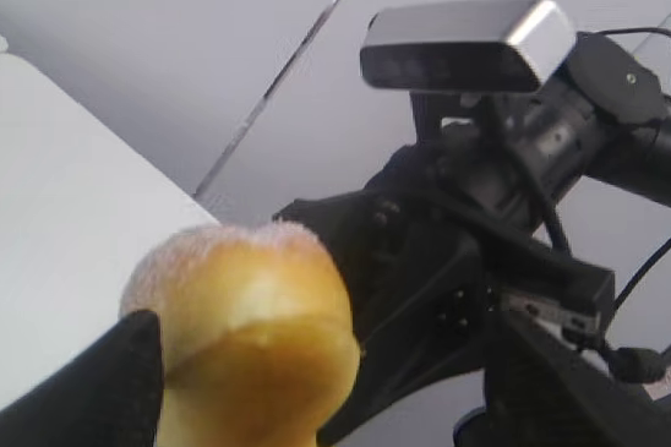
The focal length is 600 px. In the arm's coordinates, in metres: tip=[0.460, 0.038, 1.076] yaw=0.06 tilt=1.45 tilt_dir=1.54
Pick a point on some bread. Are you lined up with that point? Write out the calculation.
Bread: at (246, 361)
Where the gripper would land, going straight down: (325, 351)
Offset right in the image ≈ -0.015 m
Offset up in the image ≈ -0.008 m
Image right, in the arm's axes = (cos(yaw), sin(yaw)) = (cos(0.06), sin(0.06)) = (0.998, 0.060)
Image up, in the arm's axes = (-sin(yaw), cos(yaw)) = (-0.060, 0.998)
Move = offset right × image right + offset up × image up = -0.015 × (0.998, 0.060) + (-0.008) × (-0.060, 0.998) = (-0.014, -0.009) m
Target = tip + move = (0.460, 0.038) + (-0.014, -0.009) = (0.446, 0.029) m
Length of the move = √((-0.014)² + (-0.009)²) = 0.017 m
Lined up (within 0.02 m)? 0.017 < 0.02, so yes
